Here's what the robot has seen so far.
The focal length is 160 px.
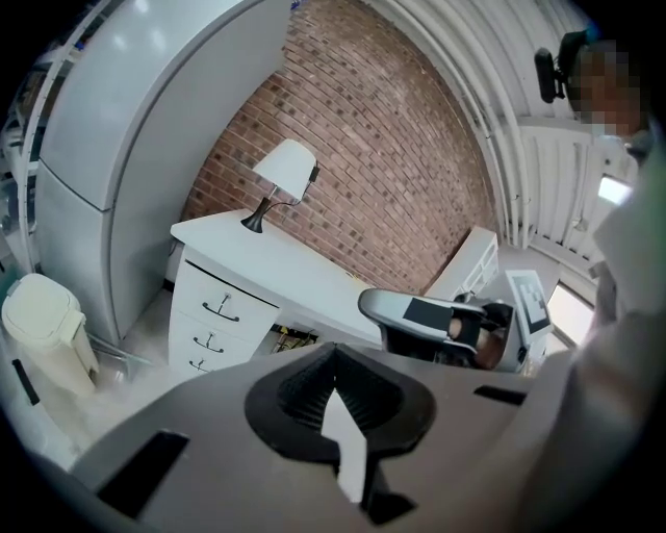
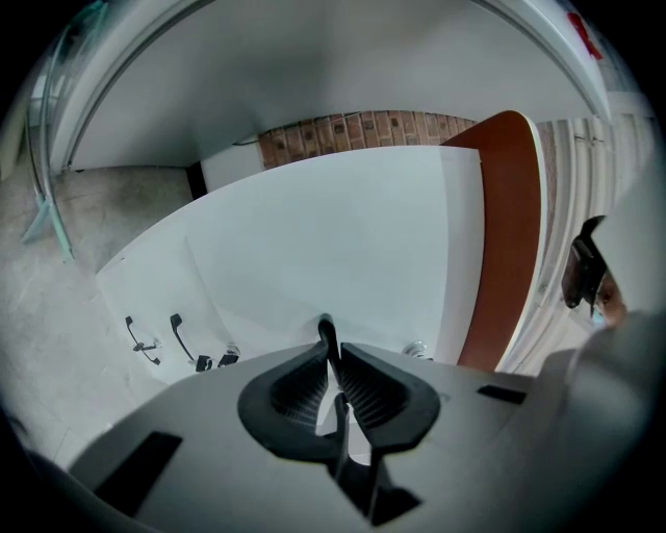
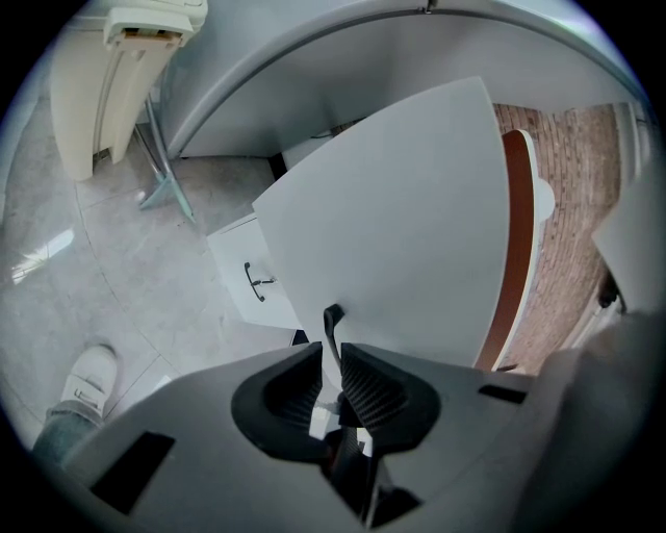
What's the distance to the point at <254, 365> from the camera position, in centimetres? Estimated at 6.8 centimeters.
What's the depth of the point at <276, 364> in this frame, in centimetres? 7.1 centimeters from the camera.
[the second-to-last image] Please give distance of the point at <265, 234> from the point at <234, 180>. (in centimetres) I'd say 63.3 centimeters.
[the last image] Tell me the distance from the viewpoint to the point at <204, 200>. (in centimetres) 41.1 centimeters or so.
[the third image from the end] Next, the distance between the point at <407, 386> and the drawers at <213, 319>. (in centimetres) I'd say 55.6 centimeters.
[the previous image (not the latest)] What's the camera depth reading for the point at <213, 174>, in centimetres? Roughly 51.5 centimeters.
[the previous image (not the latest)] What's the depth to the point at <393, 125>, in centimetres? Approximately 50.7 centimeters.
